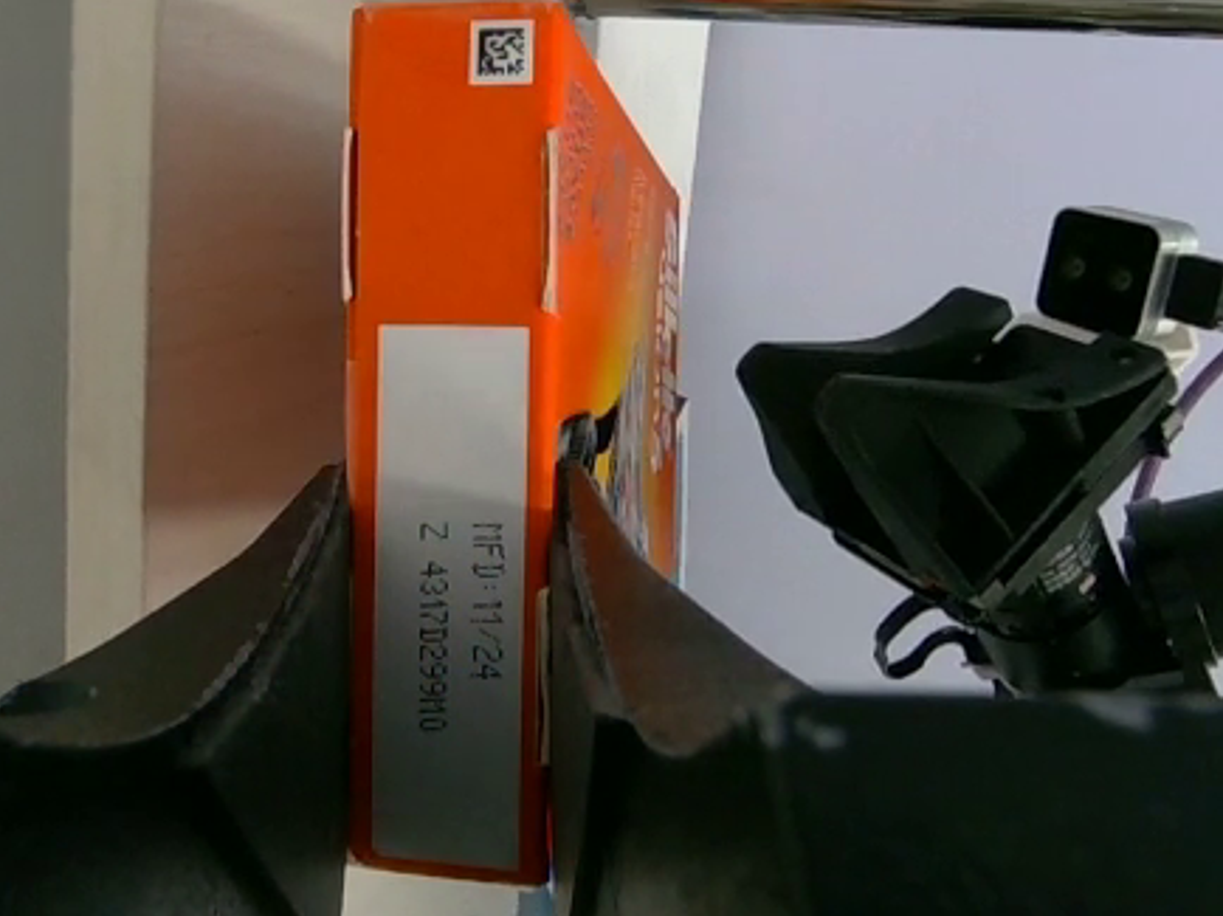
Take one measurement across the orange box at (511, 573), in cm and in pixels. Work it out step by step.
Real size ≈ 9.6 cm
Endpoints: (511, 1), (511, 883)
Size in pixels = 883 - 1 = 882 px
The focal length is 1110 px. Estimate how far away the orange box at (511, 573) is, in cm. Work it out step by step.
Distance from the camera = focal length · real size / size in pixels = 1110 · 9.6 / 882 = 12.1 cm
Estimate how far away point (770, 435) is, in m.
0.35
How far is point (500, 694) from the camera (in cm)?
12.0
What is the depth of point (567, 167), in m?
0.13
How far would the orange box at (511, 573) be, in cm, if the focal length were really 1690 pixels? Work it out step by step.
Distance from the camera = focal length · real size / size in pixels = 1690 · 9.6 / 882 = 18.4 cm
